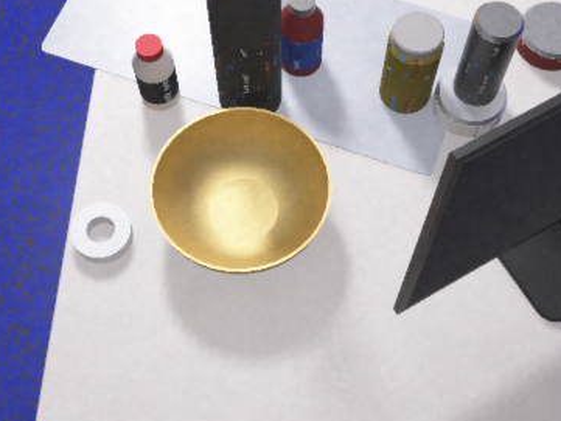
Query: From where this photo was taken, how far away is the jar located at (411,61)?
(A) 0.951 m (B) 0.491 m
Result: A
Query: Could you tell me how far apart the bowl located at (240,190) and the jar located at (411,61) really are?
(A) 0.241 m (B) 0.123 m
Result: A
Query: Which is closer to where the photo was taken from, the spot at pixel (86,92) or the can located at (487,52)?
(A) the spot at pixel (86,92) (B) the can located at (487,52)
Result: B
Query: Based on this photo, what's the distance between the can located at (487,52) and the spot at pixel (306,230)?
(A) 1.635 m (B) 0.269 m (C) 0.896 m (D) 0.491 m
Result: B
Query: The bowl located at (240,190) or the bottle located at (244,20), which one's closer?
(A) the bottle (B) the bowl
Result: A
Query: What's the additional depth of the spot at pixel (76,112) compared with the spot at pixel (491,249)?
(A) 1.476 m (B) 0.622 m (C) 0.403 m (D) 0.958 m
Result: D
